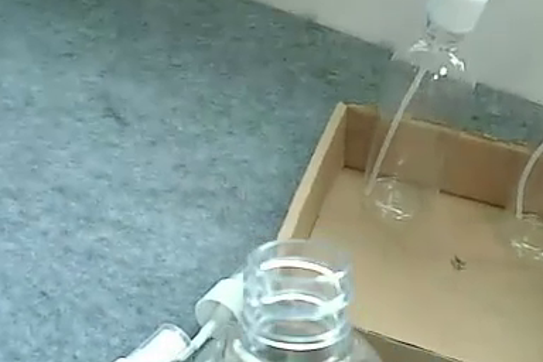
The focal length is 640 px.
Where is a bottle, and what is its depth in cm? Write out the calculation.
Position in the image: (427, 84)
Endpoints: (392, 57), (470, 77)
Apparent span = √((470 − 392)² + (77 − 57)²) = 81 px
Actual span ≈ 3.9 cm
Distance from the camera = focal length × actual span / apparent span = 640 × 3.9 / 81 = 30.8 cm
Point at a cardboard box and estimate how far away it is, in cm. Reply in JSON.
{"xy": [538, 345], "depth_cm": 29.9}
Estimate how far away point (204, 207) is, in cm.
34.0
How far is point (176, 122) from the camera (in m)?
0.389
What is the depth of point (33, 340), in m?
0.271
